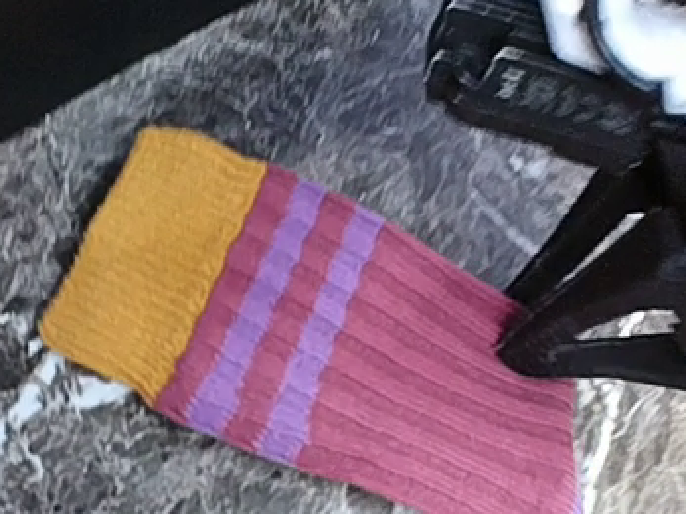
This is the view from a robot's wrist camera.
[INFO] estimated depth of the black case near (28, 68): 17.6 centimetres.
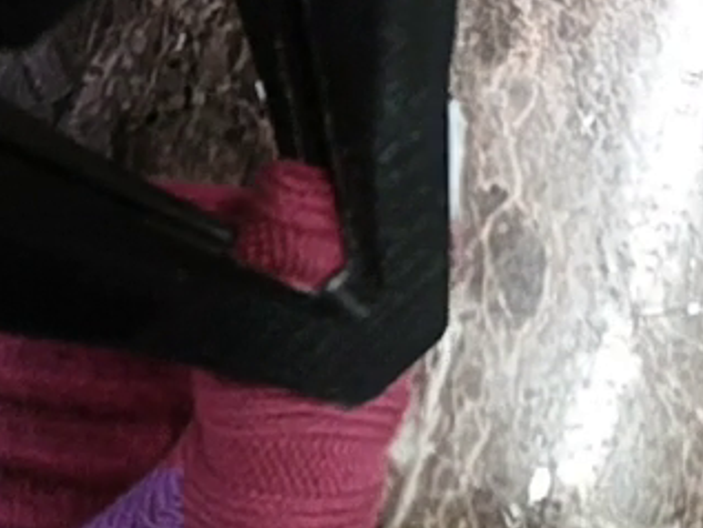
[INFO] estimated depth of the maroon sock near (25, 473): 10.0 centimetres.
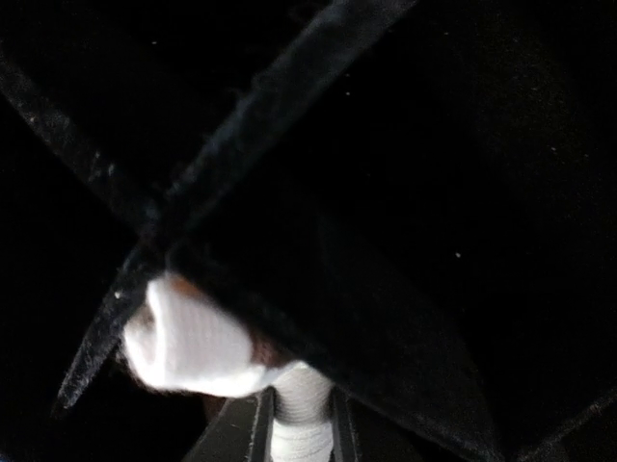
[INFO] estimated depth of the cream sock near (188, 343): 3.7 centimetres.
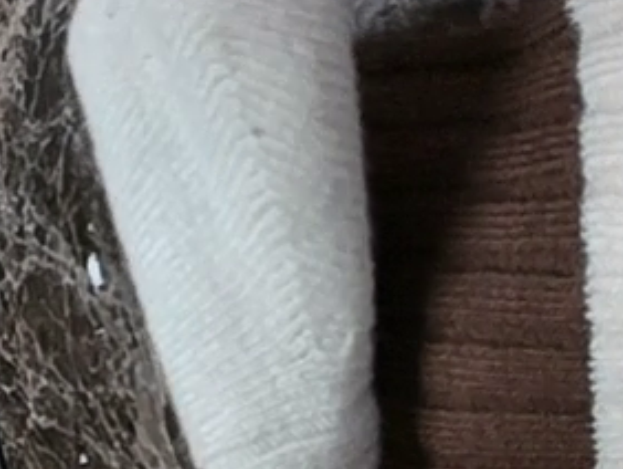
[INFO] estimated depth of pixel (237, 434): 6.8 centimetres.
